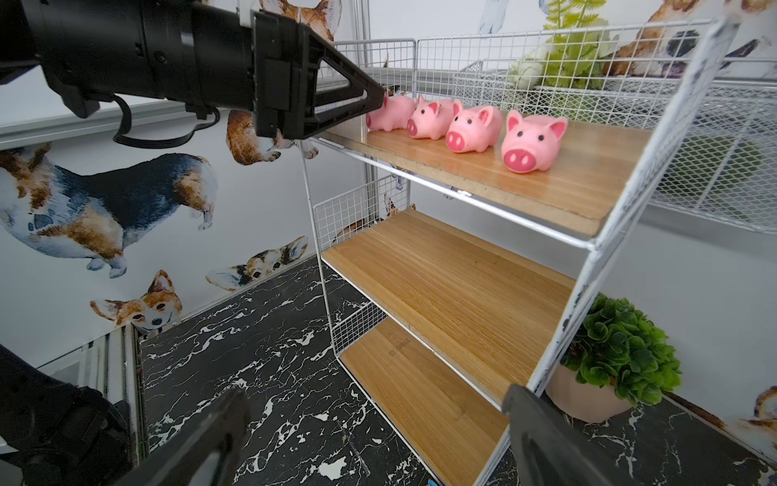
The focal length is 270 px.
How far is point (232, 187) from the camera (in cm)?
66.8
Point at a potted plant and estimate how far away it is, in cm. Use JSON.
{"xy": [619, 357], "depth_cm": 33.6}
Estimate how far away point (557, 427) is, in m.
0.074
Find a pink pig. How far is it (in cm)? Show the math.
Location: (532, 139)
Opposite edges: (529, 171), (537, 115)
Span in pixels = sqrt((537 - 529)^2 + (171 - 115)^2) = 57 px
True span ≈ 3.3 cm
Depth = focal length * true span / span in pixels = 270 * 3.3 / 57 = 15.6 cm
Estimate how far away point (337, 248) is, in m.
0.412
